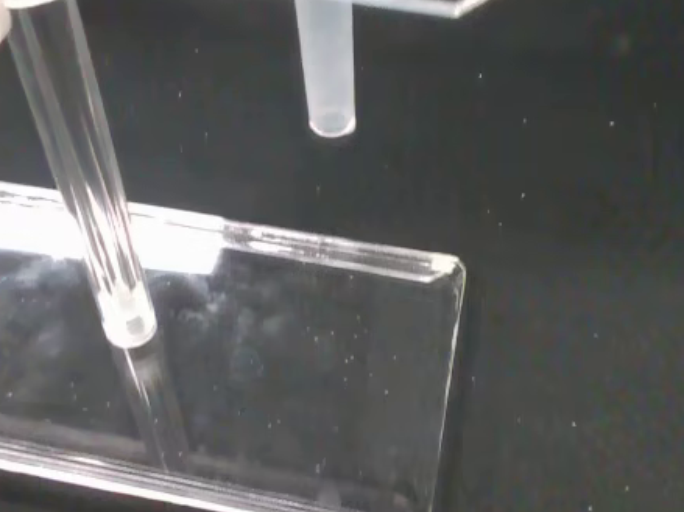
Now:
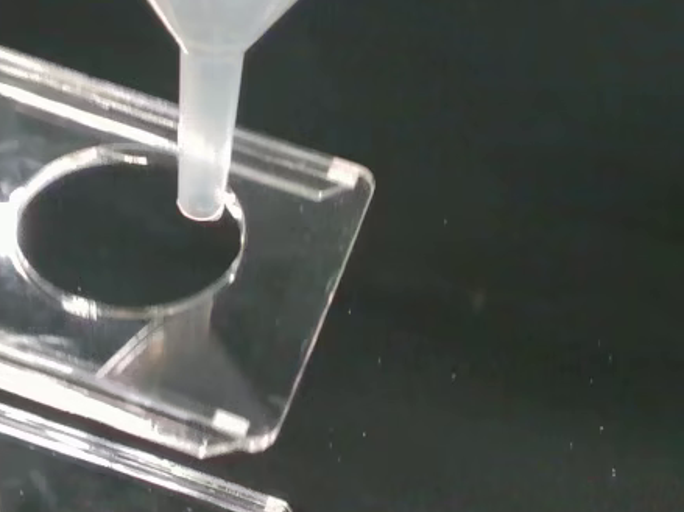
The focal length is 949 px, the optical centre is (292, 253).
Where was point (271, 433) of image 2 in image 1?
out of view
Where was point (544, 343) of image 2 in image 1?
out of view
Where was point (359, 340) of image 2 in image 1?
[497, 94]
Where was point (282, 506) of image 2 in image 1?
[452, 262]
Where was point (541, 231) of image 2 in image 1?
out of view
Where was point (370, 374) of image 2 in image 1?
[516, 125]
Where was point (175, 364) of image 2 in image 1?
out of view
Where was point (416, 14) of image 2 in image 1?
out of view
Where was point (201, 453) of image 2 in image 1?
[457, 6]
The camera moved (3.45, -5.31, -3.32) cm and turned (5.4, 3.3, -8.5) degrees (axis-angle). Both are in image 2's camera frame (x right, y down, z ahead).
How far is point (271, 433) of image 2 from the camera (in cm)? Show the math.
Match in image 1: out of view, so can't triangulate
Depth ≈ 16.1 cm
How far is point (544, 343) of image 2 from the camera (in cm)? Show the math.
Match in image 1: out of view, so can't triangulate
Depth ≈ 41.7 cm
